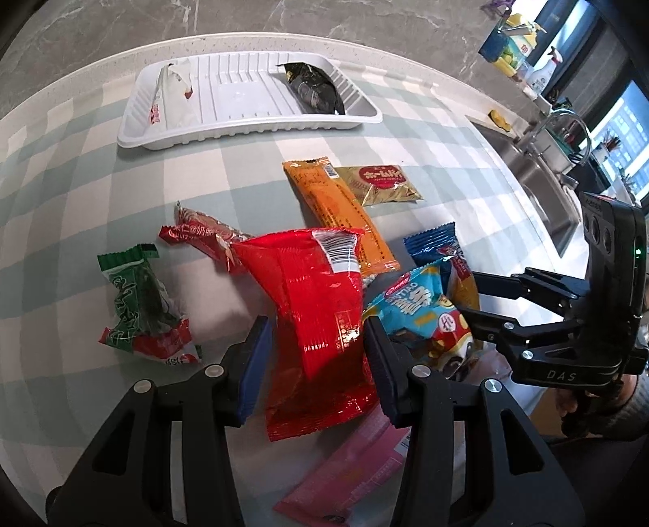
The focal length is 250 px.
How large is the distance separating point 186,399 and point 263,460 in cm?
9.5

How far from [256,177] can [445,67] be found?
567 millimetres

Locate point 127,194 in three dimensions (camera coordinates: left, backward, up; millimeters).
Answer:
(155, -157, 56)

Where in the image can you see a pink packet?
(353, 474)

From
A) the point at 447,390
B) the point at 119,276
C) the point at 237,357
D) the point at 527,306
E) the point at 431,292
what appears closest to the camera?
the point at 447,390

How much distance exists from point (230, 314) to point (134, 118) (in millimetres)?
213

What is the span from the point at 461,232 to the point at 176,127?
306 millimetres

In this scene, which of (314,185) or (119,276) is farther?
(314,185)

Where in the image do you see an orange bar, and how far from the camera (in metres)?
(341, 211), 0.178 metres

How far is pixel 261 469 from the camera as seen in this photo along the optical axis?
0.11 meters

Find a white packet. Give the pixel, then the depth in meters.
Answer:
(170, 97), 0.171 meters

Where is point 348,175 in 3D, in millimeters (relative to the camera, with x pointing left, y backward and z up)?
(-27, -208, 75)

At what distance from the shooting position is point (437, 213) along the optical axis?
0.24m

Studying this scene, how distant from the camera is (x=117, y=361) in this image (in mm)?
111

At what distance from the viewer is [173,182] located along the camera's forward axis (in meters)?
0.17

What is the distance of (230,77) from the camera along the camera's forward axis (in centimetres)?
26.2

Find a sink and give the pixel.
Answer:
[540,178]

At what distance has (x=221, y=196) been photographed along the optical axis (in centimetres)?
18.0

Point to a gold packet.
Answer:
(385, 184)

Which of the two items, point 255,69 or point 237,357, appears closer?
point 237,357

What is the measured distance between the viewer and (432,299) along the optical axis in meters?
0.14

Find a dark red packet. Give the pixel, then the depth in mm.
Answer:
(203, 239), 141 mm

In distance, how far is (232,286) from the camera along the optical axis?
6.10 inches
